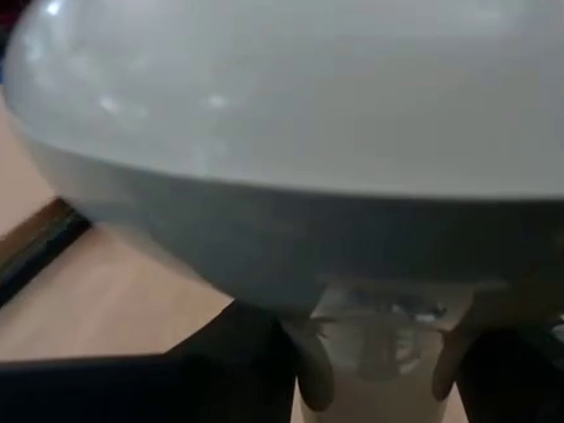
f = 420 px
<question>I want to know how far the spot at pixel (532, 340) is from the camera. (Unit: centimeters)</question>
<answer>It's about 6.2 cm away.</answer>
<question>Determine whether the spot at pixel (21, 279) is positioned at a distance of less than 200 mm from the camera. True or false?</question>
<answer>false</answer>
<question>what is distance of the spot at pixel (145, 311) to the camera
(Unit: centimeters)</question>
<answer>31.1 cm from the camera.</answer>
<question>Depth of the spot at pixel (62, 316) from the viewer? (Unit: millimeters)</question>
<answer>About 316 mm.</answer>
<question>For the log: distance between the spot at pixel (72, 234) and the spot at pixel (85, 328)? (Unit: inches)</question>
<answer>Best guess: 5.1 in.</answer>
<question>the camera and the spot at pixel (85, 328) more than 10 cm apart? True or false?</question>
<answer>true</answer>
